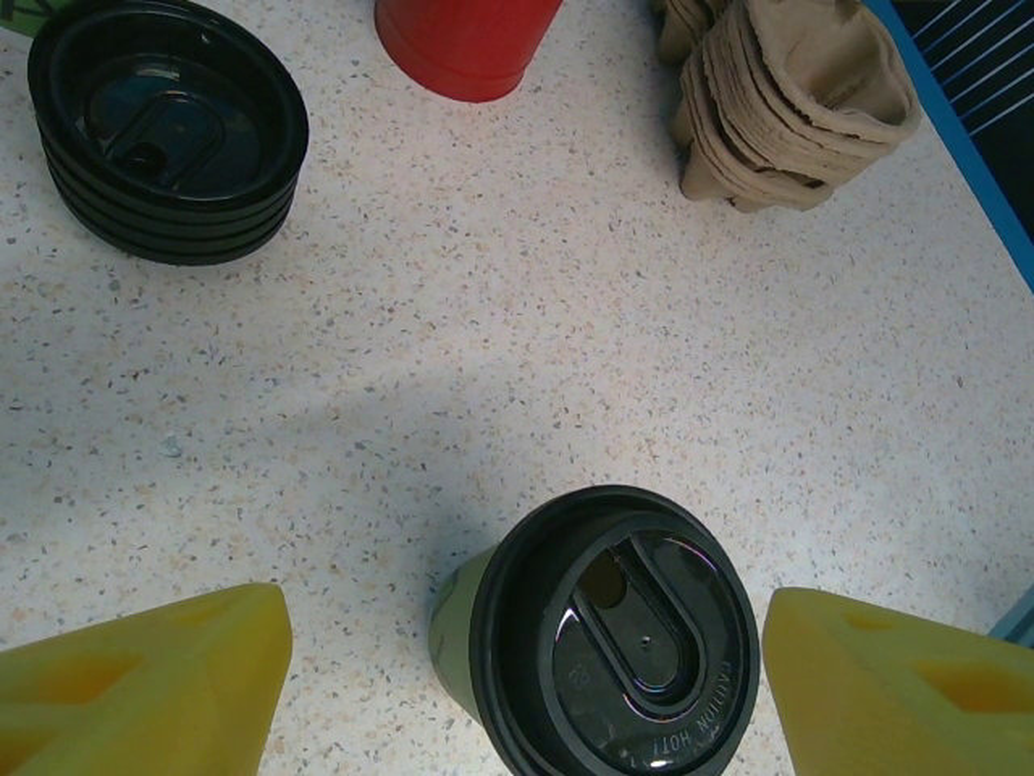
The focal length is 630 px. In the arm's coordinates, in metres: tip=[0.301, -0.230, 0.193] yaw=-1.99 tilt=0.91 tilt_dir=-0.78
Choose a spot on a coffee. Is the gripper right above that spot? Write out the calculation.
Coffee: at (622, 631)
Where the gripper would land: (339, 620)
Error right in the picture ~ 0.057 m
Error up in the picture ~ -0.002 m
Picture right, in the arm's axes = (cos(yaw), sin(yaw)) = (cos(-1.99), sin(-1.99)) = (-0.407, -0.913)
Picture up, in the arm's axes = (-sin(yaw), cos(yaw)) = (0.913, -0.407)
Move = error right * picture right + error up * picture up = 0.057 * (-0.407, -0.913) + (-0.002) * (0.913, -0.407) = (-0.025, -0.051) m
Goal = tip + move = (0.301, -0.230) + (-0.025, -0.051) = (0.276, -0.281) m
Length of the move = sqrt((-0.025)**2 + (-0.051)**2) = 0.057 m
Lined up (within 0.02 m)? 0.057 >= 0.02, so no
